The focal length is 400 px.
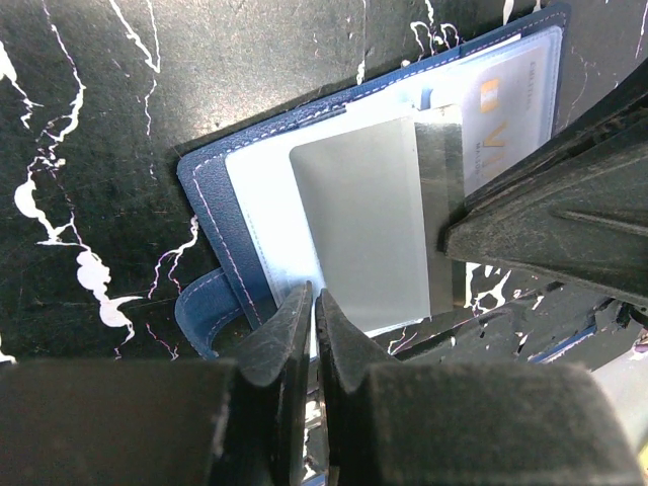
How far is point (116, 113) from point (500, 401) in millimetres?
107

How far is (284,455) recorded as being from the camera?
0.07 meters

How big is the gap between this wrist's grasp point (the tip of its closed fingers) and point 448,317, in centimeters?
9.8

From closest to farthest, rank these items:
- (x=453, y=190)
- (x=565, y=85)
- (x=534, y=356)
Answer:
(x=453, y=190) → (x=565, y=85) → (x=534, y=356)

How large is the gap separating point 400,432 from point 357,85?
11.9cm

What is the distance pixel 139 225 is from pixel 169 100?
3.7 centimetres

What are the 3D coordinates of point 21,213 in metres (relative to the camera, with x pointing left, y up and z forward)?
(0.076, 0.008, 0.101)

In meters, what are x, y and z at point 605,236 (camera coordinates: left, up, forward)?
(-0.089, 0.003, 0.121)

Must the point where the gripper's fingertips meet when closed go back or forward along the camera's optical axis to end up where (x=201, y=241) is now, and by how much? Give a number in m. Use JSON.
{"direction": "back", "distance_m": 0.021}

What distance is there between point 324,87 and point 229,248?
60 mm

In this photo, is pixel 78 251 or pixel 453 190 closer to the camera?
pixel 78 251

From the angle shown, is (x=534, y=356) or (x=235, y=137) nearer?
(x=235, y=137)

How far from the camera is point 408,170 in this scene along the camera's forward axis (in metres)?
0.14

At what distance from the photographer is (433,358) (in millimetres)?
230

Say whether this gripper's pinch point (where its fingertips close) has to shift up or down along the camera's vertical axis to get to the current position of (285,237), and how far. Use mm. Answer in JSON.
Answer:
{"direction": "up", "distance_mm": 22}

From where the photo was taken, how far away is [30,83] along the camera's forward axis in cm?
9.1

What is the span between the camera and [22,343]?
11.5 centimetres

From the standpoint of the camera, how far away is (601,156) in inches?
4.28

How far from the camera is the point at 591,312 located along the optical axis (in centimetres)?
30.6

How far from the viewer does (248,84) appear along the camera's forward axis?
0.11 meters

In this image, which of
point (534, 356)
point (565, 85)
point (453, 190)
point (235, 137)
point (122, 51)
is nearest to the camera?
point (122, 51)

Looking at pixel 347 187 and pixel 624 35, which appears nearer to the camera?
pixel 347 187

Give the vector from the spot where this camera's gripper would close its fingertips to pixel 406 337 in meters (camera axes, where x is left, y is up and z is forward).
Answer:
(-0.048, -0.028, 0.053)

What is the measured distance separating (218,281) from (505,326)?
19.6 cm

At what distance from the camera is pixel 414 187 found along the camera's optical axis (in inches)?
5.61

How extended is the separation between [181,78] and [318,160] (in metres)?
0.05

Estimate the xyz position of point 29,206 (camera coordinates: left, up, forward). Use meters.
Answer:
(0.074, 0.010, 0.102)
